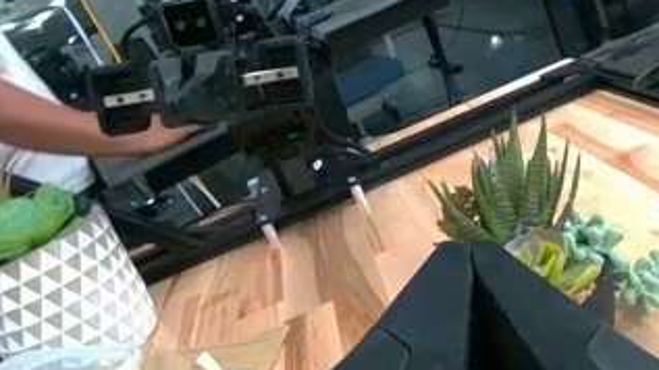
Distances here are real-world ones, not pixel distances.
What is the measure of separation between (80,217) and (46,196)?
0.035m

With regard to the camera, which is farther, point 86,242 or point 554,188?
point 86,242

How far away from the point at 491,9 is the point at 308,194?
303.1 cm

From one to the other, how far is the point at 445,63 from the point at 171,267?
2.973m

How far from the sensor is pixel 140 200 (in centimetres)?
116.3

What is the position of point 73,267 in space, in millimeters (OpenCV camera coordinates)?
(-212, 68, 598)

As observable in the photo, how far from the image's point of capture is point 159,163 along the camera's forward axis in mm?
1170

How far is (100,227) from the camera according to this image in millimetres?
634

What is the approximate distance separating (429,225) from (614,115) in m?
0.241

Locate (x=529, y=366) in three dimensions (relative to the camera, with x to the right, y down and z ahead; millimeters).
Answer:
(21, 19, 68)

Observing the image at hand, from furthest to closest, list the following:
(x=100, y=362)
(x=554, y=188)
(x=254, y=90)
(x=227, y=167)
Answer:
(x=227, y=167) → (x=254, y=90) → (x=100, y=362) → (x=554, y=188)

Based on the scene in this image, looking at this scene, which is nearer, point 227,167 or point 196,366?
point 196,366

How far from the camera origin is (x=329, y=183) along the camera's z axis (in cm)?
77.6

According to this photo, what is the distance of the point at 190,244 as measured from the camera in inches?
30.96

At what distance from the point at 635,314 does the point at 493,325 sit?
344 millimetres

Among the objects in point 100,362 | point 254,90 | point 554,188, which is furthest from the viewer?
point 254,90

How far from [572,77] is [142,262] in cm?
55.2

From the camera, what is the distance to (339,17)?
52.07 inches

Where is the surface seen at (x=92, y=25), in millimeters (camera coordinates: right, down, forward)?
(-1192, -814, 3556)

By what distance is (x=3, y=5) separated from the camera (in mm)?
3498

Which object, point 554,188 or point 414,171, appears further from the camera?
point 414,171

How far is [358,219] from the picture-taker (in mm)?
705

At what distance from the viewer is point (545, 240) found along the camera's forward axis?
34.8 centimetres
